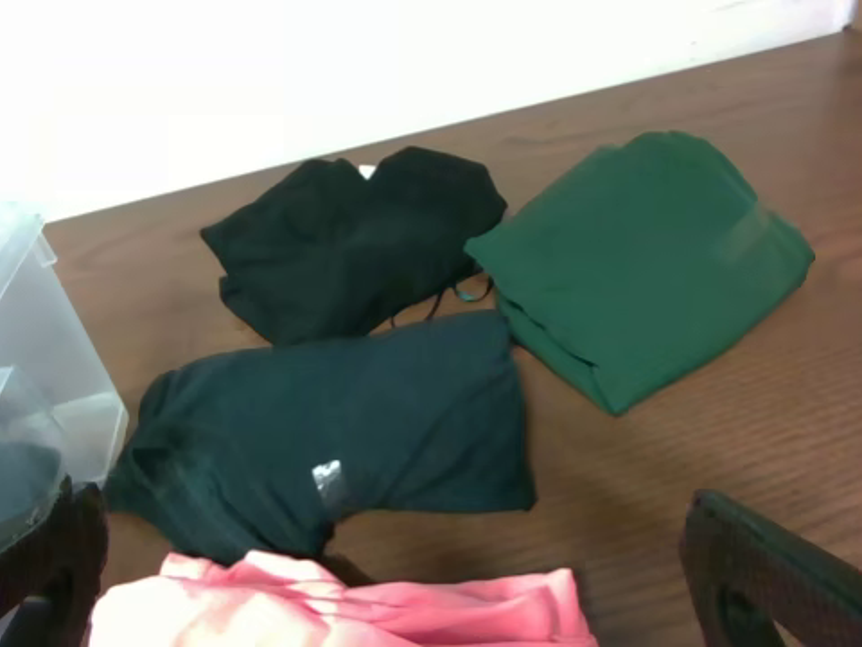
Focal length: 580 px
One statement says the green garment at column 642, row 261 is right of the image centre; another says it is left. Which should be rejected, the second or the first?
the second
What sign is the green garment at column 642, row 261's horizontal offset from centre if leftward counts as positive, positive or negative?
negative
